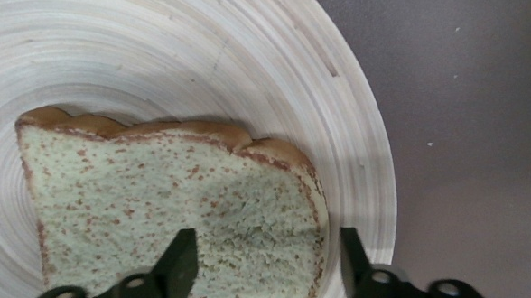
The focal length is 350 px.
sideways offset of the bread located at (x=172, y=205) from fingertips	left by 4.4 centimeters
